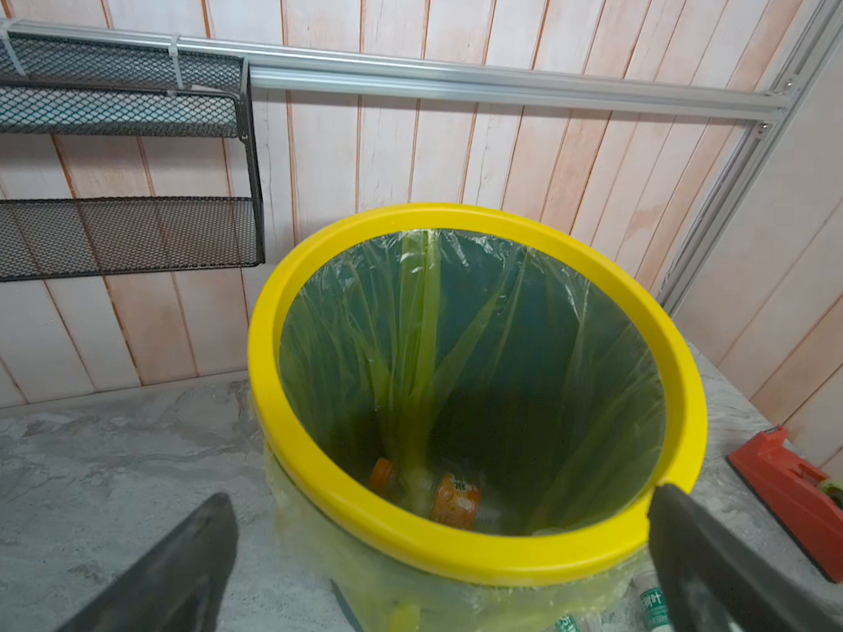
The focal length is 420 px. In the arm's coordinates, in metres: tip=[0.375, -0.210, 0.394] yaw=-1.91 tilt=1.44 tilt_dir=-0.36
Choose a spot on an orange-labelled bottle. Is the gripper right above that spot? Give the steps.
Orange-labelled bottle: at (456, 500)
Where the gripper would land: below the picture
Offset right in the picture: about 0.060 m
Offset up in the picture: about 0.180 m
Picture right, in the arm's axes = (cos(yaw), sin(yaw)) = (cos(-1.91), sin(-1.91)) = (-0.333, -0.943)
Picture up, in the arm's axes = (-sin(yaw), cos(yaw)) = (0.943, -0.333)
Move = offset right * picture right + offset up * picture up = 0.060 * (-0.333, -0.943) + 0.180 * (0.943, -0.333) = (0.150, -0.117) m
Goal = tip + move = (0.375, -0.210) + (0.150, -0.117) = (0.525, -0.327) m
Distance to move = sqrt(0.150^2 + (-0.117)^2) = 0.190 m
Lined up (within 0.02 m)? 0.190 >= 0.02, so no
